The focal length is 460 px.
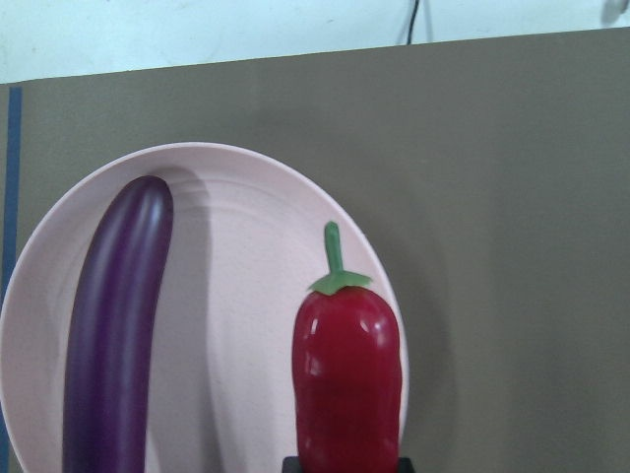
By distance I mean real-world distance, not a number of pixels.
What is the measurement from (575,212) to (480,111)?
7.8 centimetres

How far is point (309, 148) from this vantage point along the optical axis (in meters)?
0.288

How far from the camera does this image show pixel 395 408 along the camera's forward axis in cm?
12.9

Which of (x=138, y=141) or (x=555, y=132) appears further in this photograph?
(x=138, y=141)

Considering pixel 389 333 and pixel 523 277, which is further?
pixel 523 277

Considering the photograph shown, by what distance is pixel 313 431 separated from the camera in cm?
12.4

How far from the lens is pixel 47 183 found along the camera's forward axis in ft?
1.040

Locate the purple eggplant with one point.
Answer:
(113, 326)

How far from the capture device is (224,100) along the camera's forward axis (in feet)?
0.987

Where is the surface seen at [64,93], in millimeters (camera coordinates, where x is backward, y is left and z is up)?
(-323, 178, 103)

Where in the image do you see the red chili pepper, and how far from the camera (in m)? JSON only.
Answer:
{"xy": [347, 378], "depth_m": 0.122}

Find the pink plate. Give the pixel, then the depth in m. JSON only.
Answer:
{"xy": [235, 247], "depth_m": 0.284}

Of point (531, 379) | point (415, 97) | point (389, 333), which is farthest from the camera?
point (415, 97)

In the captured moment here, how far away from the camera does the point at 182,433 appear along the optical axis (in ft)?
0.921

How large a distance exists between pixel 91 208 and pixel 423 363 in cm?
22.6

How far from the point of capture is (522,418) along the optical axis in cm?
25.1

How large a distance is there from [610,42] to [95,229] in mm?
332

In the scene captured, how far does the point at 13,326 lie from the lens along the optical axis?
295 mm

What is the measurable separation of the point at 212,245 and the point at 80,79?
159 mm

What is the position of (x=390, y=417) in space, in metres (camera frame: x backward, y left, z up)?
(-0.127, -0.021, -0.049)
